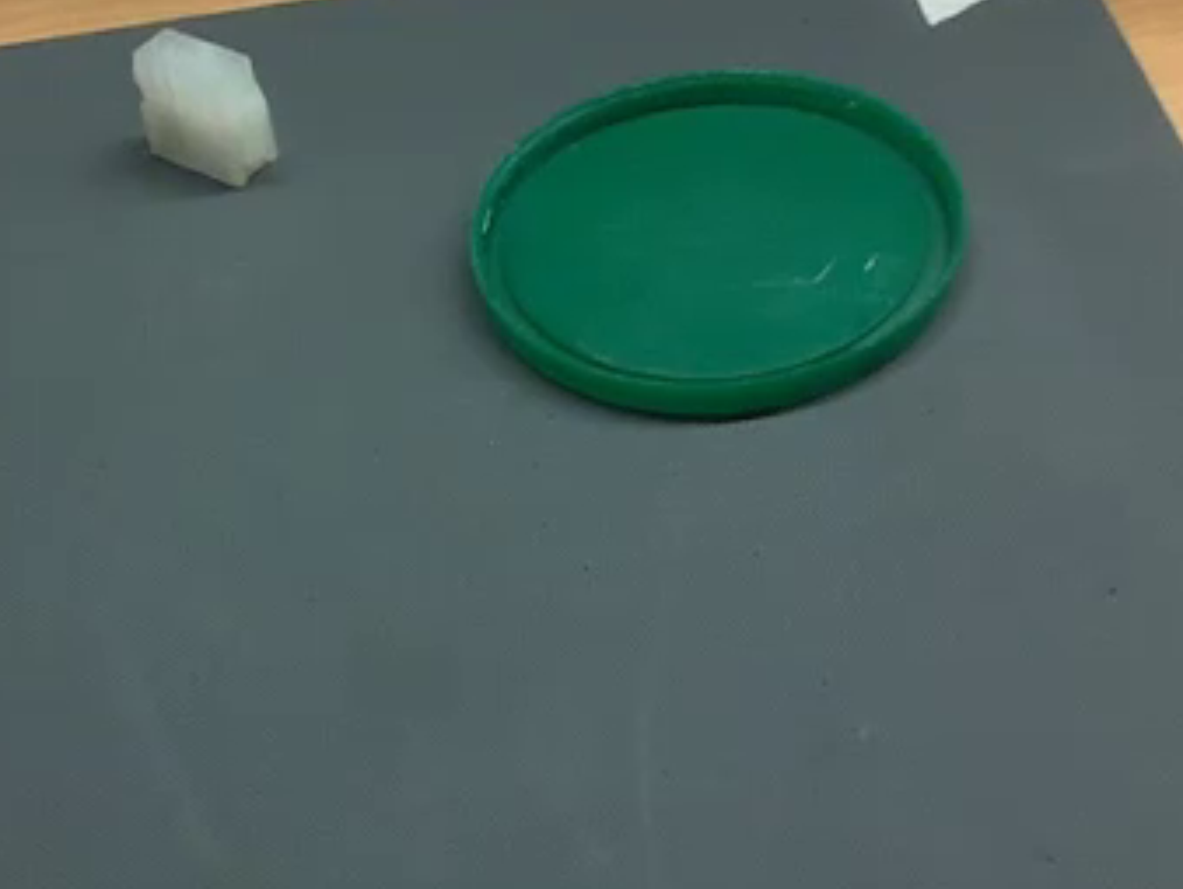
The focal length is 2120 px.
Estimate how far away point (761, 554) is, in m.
0.330
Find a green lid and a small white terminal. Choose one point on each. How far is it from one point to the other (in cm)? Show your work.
Green lid: pixel (719, 236), depth ~ 38.1 cm
Small white terminal: pixel (204, 110), depth ~ 40.7 cm
Offset in the image plane ~ 9.8 cm
Depth offset = 40.7 - 38.1 = 2.6 cm
Straight-line distance = sqrt(offset in the image plane**2 + depth offset**2) = sqrt(9.8**2 + 2.6**2) = 10.1 cm
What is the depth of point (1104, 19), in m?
0.418
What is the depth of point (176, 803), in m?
0.311
